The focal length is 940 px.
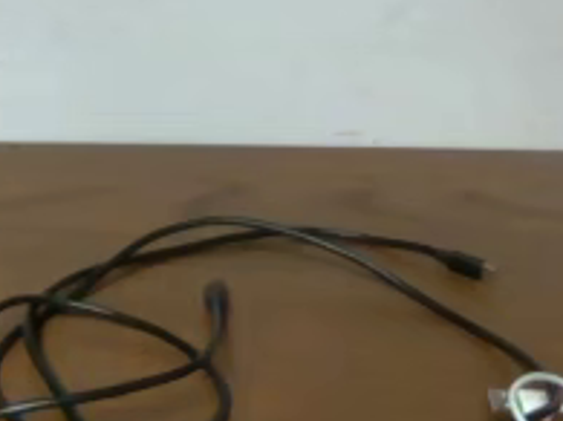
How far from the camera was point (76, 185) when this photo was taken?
555 mm

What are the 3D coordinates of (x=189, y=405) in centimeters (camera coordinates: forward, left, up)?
(37.7, 3.8, -8.0)

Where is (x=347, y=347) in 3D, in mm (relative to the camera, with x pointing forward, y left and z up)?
(417, -30, -62)

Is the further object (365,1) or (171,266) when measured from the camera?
(365,1)

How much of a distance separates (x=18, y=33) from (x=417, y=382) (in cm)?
34.1

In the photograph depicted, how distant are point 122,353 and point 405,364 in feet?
0.406

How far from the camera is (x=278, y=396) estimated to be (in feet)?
1.257

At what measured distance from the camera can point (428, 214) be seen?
53.7 centimetres

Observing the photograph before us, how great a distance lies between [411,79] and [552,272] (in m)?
0.179

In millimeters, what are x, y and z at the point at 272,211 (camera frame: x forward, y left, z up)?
(531, 5, -2)

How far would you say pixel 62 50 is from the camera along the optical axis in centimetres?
59.0

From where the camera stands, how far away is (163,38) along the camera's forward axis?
589 mm

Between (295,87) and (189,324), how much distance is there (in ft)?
0.739

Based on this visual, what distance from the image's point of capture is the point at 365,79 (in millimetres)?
605

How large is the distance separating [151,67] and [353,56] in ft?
0.415

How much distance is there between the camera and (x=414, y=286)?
1.524 ft

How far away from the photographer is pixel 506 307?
0.451 metres

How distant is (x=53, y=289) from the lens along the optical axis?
446 millimetres

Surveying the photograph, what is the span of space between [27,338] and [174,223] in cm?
13.0
